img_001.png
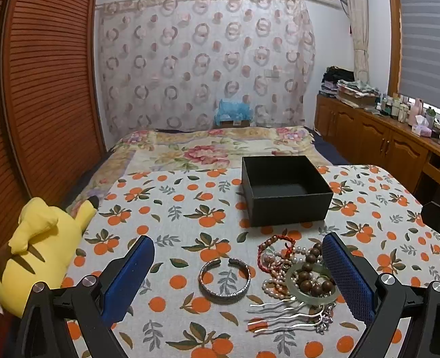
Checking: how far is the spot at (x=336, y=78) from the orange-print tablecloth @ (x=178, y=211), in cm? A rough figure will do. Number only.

219

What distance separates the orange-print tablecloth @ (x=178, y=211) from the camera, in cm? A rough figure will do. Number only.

35

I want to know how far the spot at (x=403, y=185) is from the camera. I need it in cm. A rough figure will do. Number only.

102

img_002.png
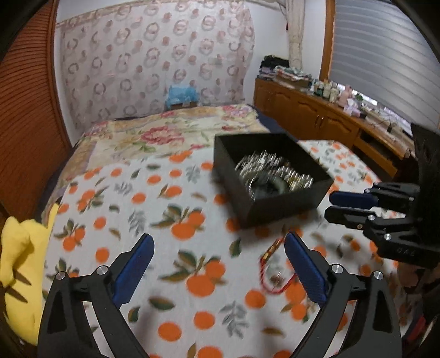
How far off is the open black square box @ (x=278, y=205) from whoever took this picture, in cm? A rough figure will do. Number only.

17

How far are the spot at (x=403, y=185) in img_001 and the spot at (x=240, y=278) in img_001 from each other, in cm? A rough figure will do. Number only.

146

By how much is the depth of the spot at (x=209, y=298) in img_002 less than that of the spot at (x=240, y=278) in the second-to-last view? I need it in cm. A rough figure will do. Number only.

10

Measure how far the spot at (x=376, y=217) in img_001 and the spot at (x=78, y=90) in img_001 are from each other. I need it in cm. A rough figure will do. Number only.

136

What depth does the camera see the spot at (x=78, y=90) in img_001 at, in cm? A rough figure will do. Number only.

90

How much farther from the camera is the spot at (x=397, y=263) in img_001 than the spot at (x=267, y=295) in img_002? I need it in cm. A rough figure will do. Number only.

7

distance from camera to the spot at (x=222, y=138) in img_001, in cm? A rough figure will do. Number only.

142

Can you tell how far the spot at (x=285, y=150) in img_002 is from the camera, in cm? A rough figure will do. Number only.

27

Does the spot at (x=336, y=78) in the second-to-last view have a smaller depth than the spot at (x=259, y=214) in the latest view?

no

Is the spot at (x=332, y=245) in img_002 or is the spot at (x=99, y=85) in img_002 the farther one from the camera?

spot at (x=99, y=85) in img_002

